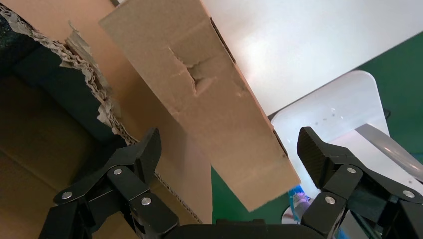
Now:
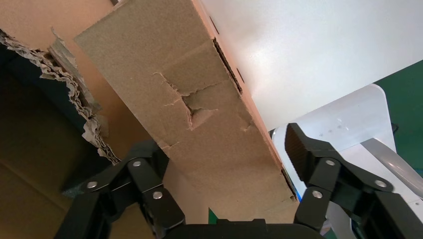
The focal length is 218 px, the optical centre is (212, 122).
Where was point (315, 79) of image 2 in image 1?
[305, 65]
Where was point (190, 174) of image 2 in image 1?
[197, 139]
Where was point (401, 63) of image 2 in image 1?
[384, 46]
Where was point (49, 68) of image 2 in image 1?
[68, 56]
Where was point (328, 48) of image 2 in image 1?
[316, 35]
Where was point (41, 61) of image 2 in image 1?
[62, 50]
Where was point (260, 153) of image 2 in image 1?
[255, 116]
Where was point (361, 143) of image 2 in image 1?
[356, 129]
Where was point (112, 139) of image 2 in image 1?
[124, 119]
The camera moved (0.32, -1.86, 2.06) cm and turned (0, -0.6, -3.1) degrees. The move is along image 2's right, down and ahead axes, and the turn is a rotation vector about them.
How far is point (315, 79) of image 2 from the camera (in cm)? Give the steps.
Match in image 1: (305, 65)
Lens distortion: small
Corrected for the turn = (305, 65) rotated by (0, 0.6, 3.1) degrees = (311, 70)
Parallax in y = 70 - 79 = -9 px, too small to triangulate
Depth by eye ≈ 34.3 cm
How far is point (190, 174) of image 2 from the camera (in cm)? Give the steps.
Match in image 1: (197, 139)
Lens distortion: small
Corrected for the turn = (197, 139) rotated by (0, 0.6, 3.1) degrees = (198, 138)
Parallax in y = 138 - 174 = -36 px
Pixels from centre = 138 - 122 = 16 px
Depth = (focal length * move down - pixels from centre * move ahead) / parallax = (218 * (-1.86) - 16 * 2.06) / (-36) = (-405.48 - 32.96) / (-36) = -438.44 / (-36) = 12.2 cm
